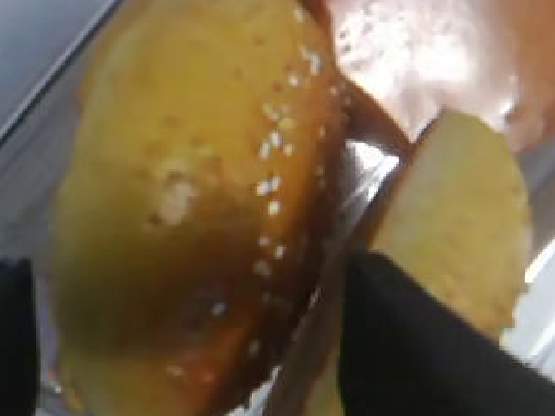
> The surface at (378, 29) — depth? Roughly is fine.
It's roughly 19 cm from the lens.
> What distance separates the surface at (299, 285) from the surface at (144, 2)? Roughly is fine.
I get 6 cm.
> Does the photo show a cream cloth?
No.
